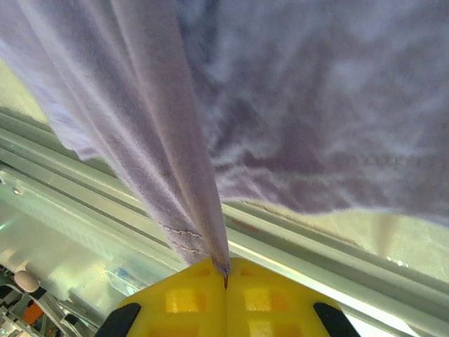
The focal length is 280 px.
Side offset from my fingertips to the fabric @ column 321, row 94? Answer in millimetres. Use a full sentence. To be in line with the fabric @ column 321, row 94, the fingertips should slide 33 millimetres right.
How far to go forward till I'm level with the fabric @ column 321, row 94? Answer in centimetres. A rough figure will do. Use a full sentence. Along the tool axis, the fabric @ column 321, row 94 sits beyond the tool tip by 3 centimetres.
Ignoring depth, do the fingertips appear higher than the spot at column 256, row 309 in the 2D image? Yes.
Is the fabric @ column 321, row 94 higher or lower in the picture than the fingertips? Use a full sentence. In the picture, the fabric @ column 321, row 94 appears higher than the fingertips.
